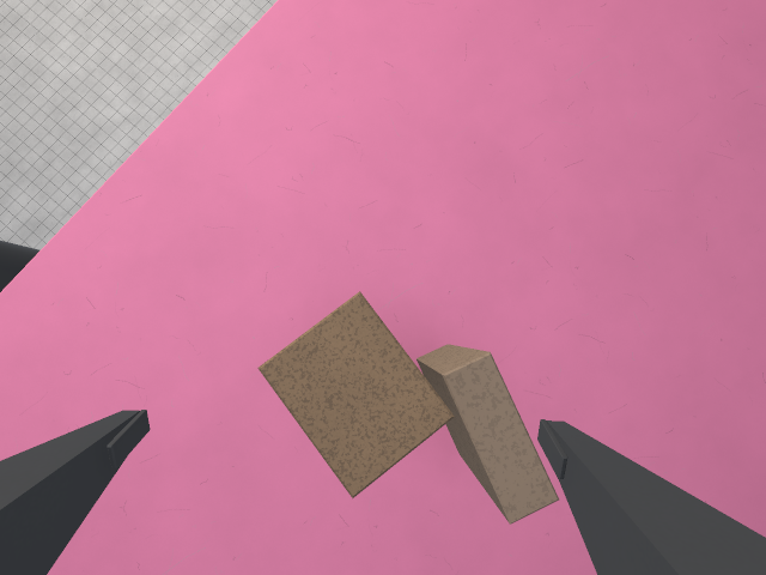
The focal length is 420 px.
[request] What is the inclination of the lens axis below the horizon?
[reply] 84°
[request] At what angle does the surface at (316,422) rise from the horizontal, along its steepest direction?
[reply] 0°
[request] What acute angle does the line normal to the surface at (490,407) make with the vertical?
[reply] 0°
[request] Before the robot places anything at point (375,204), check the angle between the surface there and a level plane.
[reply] 0°
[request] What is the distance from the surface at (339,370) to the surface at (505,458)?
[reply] 8.1 cm
